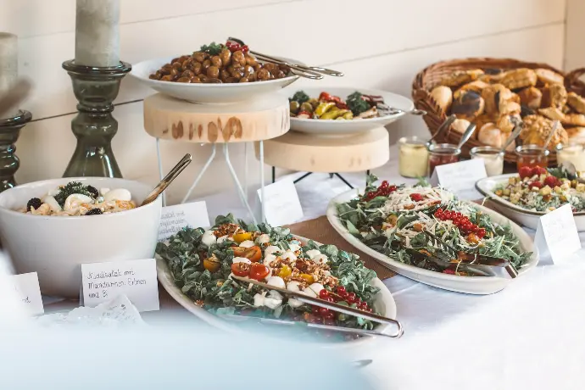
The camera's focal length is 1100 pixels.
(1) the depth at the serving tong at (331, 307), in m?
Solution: 1.632 m
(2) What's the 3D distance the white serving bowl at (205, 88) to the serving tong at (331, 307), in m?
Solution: 0.535 m
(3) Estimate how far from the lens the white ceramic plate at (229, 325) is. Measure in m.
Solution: 1.645 m
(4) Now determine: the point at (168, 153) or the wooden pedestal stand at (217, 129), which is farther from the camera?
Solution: the point at (168, 153)
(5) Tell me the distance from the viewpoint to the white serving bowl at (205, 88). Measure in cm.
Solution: 196.8 cm
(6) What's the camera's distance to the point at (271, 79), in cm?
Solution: 204.1 cm
